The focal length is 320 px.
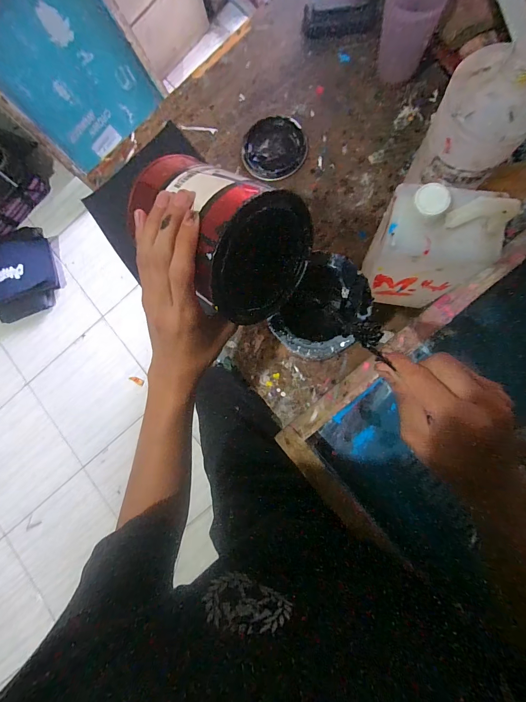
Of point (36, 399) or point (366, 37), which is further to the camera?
point (36, 399)

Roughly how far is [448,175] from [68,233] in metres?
1.310

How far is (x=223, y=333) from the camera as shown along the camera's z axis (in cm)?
30.6

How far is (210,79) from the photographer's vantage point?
0.521 metres

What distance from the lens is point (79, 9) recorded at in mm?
873

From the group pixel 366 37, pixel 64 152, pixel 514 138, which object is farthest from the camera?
pixel 64 152

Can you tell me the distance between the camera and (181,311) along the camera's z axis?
25.1cm

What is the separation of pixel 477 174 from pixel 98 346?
1198 millimetres

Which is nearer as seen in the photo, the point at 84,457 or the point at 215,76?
the point at 215,76

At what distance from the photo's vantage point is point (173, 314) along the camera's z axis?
0.839 feet

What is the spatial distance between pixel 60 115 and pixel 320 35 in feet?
2.992

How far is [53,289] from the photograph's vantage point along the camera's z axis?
1.202m

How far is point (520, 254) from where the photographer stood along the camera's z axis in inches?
15.47

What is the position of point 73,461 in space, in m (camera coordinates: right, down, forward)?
(-0.681, 0.395, 1.137)

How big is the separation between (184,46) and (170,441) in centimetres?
149.7

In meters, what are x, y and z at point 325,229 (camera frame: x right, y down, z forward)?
(0.094, -0.183, 0.477)

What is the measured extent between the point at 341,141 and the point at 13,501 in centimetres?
151.1

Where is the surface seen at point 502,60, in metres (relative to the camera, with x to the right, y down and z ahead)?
(0.186, -0.226, 0.247)

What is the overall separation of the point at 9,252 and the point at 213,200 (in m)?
1.339

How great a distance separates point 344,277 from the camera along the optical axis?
0.331 m

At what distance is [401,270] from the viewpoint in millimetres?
323

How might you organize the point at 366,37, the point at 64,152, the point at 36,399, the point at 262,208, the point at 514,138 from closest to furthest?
1. the point at 262,208
2. the point at 514,138
3. the point at 366,37
4. the point at 64,152
5. the point at 36,399

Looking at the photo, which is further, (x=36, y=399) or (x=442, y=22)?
(x=36, y=399)
